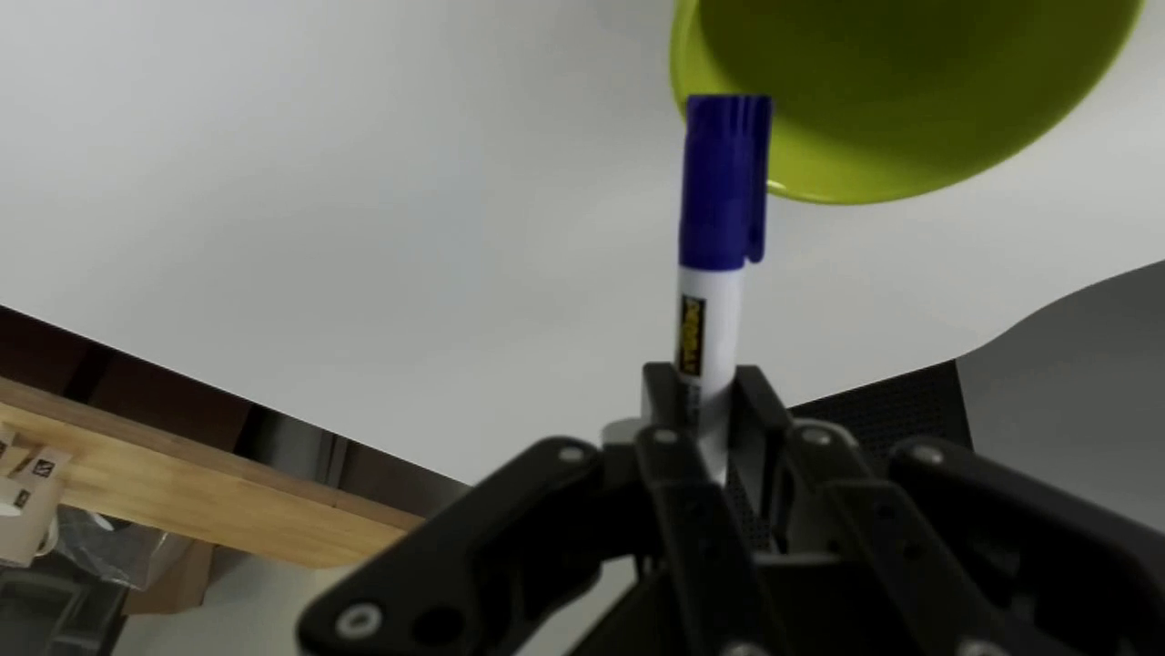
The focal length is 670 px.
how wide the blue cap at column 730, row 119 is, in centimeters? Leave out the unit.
1.8

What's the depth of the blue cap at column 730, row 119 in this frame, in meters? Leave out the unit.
0.138

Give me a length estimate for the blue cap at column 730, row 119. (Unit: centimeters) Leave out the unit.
3.6

